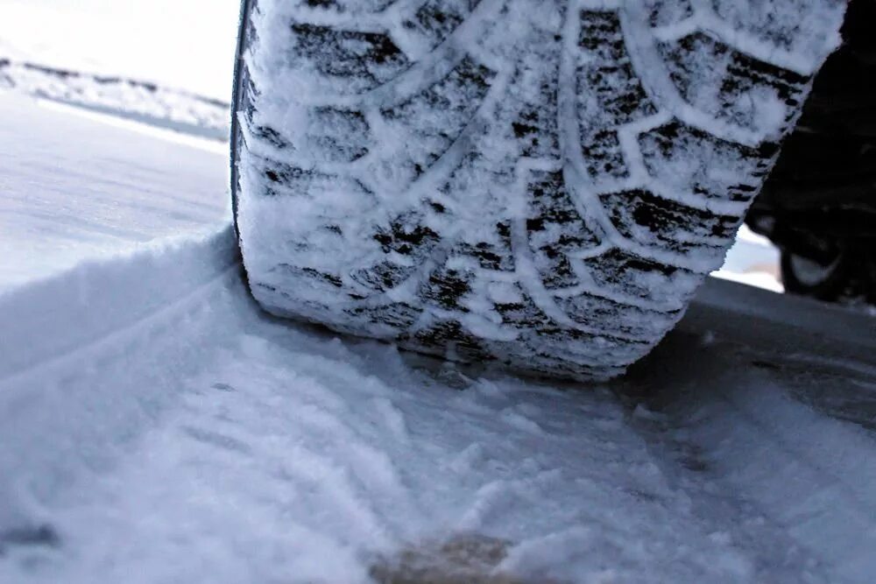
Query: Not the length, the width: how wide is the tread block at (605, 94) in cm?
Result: 2.3 centimetres
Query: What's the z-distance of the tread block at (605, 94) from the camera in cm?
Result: 28.5 centimetres
